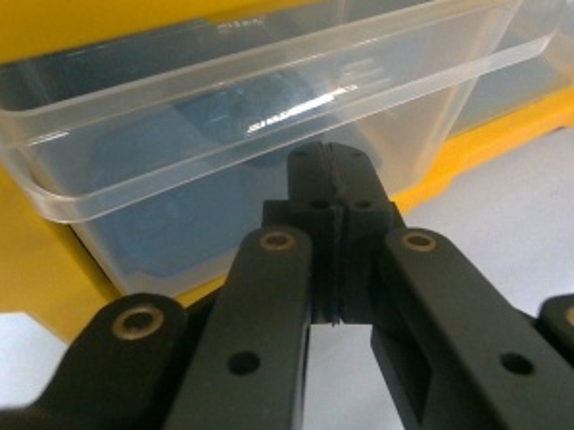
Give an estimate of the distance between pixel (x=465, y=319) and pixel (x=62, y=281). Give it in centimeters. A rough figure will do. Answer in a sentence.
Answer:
From pixel (x=465, y=319) to pixel (x=62, y=281) it is 8 cm.
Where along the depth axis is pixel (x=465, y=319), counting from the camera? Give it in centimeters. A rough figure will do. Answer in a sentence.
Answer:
The camera sees pixel (x=465, y=319) at a depth of 6 cm.
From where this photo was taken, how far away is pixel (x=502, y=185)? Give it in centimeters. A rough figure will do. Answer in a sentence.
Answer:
Pixel (x=502, y=185) has a depth from the camera of 20 cm.
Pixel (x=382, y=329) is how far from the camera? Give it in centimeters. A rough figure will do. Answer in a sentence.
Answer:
The depth at pixel (x=382, y=329) is 9 cm.
